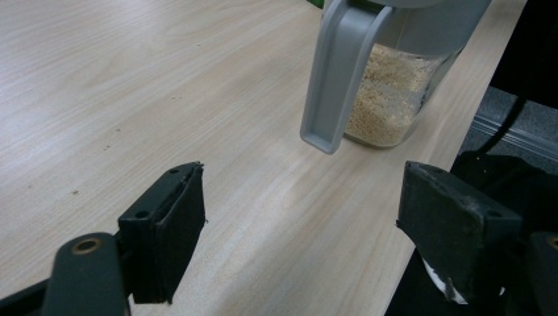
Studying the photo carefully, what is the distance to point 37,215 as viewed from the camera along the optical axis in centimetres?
14.7

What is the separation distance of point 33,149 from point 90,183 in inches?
1.93

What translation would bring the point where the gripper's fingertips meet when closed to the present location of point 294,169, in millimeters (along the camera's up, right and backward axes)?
(1, -1, -60)

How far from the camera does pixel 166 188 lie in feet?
0.259

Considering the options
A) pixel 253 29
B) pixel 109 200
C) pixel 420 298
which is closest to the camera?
pixel 420 298

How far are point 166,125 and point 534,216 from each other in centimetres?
29.7

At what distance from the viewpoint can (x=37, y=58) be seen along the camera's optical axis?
0.758 ft

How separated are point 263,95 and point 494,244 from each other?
0.174m

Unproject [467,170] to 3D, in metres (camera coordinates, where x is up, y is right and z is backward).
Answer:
(-0.013, 0.198, -0.299)

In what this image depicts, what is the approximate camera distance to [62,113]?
0.193m

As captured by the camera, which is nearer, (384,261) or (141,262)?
(141,262)

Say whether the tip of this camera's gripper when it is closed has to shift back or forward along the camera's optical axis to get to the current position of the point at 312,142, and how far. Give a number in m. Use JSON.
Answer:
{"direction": "forward", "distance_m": 0.039}

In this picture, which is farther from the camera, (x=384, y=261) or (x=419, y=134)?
(x=419, y=134)

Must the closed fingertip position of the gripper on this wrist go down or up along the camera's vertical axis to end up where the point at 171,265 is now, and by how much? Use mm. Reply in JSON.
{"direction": "down", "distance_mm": 20}

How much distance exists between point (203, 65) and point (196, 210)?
175 millimetres

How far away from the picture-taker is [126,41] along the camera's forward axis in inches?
9.95

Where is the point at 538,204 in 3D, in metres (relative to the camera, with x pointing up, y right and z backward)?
(-0.040, 0.221, -0.241)

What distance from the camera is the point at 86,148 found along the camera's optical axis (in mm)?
176

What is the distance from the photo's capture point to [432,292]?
13.0 centimetres

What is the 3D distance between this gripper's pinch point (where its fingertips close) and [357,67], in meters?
0.050

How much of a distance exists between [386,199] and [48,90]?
0.806ft

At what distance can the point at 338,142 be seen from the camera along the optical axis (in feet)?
0.486

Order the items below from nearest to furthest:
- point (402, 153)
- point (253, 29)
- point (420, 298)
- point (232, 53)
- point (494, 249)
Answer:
point (494, 249)
point (420, 298)
point (402, 153)
point (232, 53)
point (253, 29)

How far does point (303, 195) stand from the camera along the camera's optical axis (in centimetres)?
16.2

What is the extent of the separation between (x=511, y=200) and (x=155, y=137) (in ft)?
0.969

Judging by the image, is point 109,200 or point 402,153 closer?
point 109,200

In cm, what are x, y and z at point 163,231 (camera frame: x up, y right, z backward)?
(-1.7, -2.8, -6.8)
